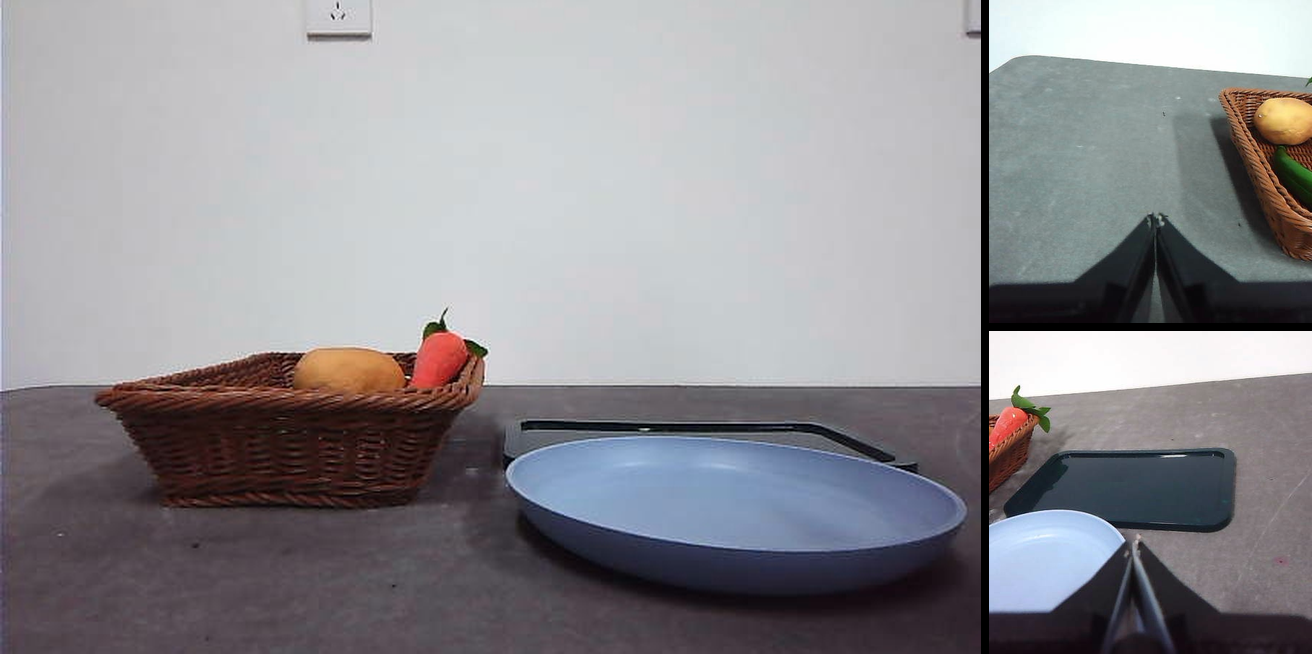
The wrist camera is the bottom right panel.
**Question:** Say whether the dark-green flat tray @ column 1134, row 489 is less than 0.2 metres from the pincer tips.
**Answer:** No.

